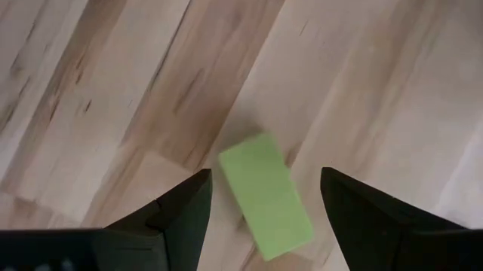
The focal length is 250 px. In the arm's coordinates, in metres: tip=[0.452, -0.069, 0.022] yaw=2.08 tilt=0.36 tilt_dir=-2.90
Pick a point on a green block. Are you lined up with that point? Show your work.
Green block: pixel (257, 172)
Spot straight below the gripper: (265, 173)
Offset right in the image ≈ -0.004 m
Offset up in the image ≈ 0.000 m
Image right, in the arm's axes = (cos(yaw), sin(yaw)) = (cos(2.08), sin(2.08)) = (-0.487, 0.873)
Image up, in the arm's axes = (-sin(yaw), cos(yaw)) = (-0.873, -0.487)
Move = offset right * image right + offset up * image up = -0.004 * (-0.487, 0.873) + 0.000 * (-0.873, -0.487) = (0.002, -0.003) m
Goal = tip + move = (0.452, -0.069) + (0.002, -0.003) = (0.454, -0.072) m
Length of the move = sqrt(0.002^2 + (-0.003)^2) = 0.004 m
Lined up (within 0.02 m)? 0.004 < 0.02, so yes
